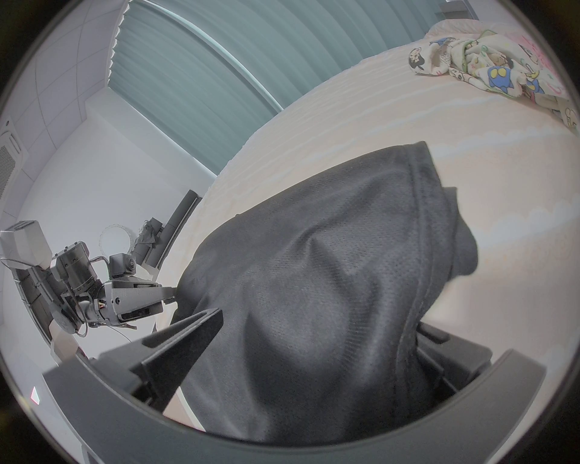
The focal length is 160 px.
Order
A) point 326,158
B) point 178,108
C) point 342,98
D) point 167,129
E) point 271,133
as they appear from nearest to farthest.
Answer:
1. point 326,158
2. point 342,98
3. point 271,133
4. point 178,108
5. point 167,129

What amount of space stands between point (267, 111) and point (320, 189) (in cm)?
167.0

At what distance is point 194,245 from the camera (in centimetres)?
39.7

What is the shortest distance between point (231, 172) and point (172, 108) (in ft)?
6.13

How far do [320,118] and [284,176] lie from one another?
0.633 ft

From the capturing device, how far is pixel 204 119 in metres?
1.46

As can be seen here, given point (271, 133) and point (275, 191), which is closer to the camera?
point (275, 191)

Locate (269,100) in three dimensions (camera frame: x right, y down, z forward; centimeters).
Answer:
(-18.6, -124.0, 118.9)

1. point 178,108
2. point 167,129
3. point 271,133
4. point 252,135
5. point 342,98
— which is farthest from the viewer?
point 167,129

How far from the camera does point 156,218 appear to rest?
1.76 m

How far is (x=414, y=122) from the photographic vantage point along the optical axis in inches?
4.55

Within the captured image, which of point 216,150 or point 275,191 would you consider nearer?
point 275,191

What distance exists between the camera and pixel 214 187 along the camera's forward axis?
0.77m

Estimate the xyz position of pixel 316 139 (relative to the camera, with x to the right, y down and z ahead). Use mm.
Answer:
(47, -160, 244)

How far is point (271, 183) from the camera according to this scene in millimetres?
258

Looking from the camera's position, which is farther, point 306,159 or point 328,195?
point 306,159

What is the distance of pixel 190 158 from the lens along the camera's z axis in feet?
6.58

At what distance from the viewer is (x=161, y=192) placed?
5.881ft

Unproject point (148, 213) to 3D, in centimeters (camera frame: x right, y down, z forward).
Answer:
(-192.9, -26.3, 168.7)

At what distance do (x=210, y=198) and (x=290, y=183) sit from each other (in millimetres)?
561

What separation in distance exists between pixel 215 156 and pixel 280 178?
2253mm

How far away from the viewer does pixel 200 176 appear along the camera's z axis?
2.15 metres

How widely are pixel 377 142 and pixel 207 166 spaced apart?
2.62 m
